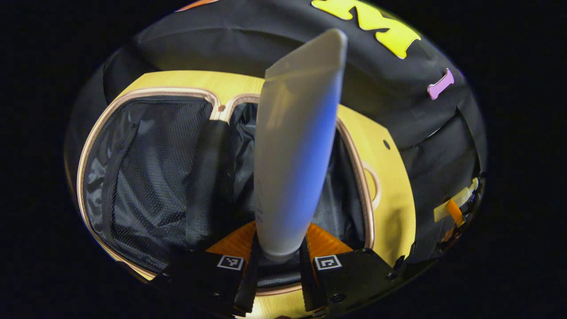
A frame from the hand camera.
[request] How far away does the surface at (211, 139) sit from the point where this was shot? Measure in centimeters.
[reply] 15.1 cm
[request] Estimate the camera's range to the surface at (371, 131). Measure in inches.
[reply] 18.8 in
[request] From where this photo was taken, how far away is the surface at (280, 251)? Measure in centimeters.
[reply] 8.4 cm
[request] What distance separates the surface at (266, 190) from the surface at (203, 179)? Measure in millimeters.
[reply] 97 mm
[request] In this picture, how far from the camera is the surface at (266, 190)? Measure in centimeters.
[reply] 6.5 cm
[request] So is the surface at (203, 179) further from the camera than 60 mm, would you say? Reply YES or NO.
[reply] YES
